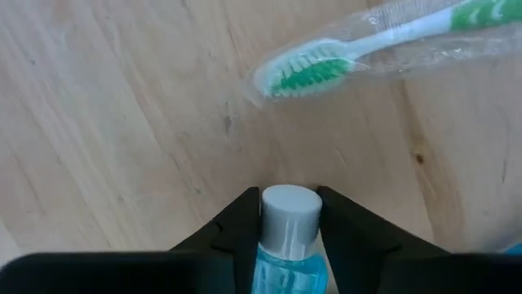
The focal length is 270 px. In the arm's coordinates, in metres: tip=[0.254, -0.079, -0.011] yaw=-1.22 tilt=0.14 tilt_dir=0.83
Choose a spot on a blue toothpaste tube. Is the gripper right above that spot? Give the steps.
Blue toothpaste tube: at (289, 238)
Spot straight below the gripper: (287, 195)
Gap right in the image ≈ 0.001 m
Gap up in the image ≈ -0.006 m
Image right, in the arm's axes = (cos(yaw), sin(yaw)) = (cos(-1.22), sin(-1.22)) = (0.344, -0.939)
Image up, in the arm's axes = (-sin(yaw), cos(yaw)) = (0.939, 0.344)
Move = gap right × image right + gap up × image up = 0.001 × (0.344, -0.939) + (-0.006) × (0.939, 0.344) = (-0.005, -0.003) m
Goal = tip + move = (0.254, -0.079) + (-0.005, -0.003) = (0.249, -0.082) m
Distance to move = √((-0.005)² + (-0.003)²) = 0.006 m
Lined up (within 0.02 m)? 0.006 < 0.02, so yes
